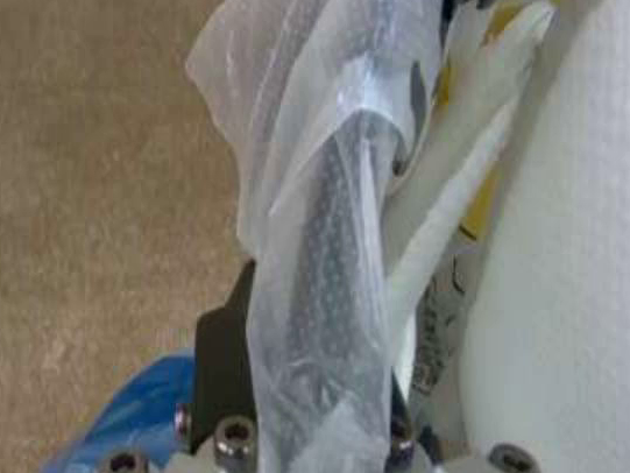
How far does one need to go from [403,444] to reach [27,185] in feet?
1.64

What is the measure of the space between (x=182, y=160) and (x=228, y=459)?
1.641 ft

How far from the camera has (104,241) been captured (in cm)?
50.6

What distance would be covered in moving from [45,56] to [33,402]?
0.30 m

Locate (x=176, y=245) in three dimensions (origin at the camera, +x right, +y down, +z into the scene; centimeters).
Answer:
(-13.1, 0.6, 52.7)

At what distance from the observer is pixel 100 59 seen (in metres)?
0.60

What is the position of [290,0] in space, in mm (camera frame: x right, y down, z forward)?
(-6, -40, 133)

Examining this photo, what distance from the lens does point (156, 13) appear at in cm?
65.7

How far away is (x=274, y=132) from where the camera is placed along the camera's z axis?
0.13 meters

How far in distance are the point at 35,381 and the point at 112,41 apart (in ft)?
1.03

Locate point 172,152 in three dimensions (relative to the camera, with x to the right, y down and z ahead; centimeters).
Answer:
(-14.5, -6.5, 57.4)

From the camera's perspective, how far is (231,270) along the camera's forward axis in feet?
1.74

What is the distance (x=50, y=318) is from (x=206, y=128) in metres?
0.23

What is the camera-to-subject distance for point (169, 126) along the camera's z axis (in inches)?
23.16

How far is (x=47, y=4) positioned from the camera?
61.6 cm

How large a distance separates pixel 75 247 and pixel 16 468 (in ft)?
0.52

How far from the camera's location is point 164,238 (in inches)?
20.72

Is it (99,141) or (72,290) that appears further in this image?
(99,141)

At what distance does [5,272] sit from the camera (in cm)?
46.3
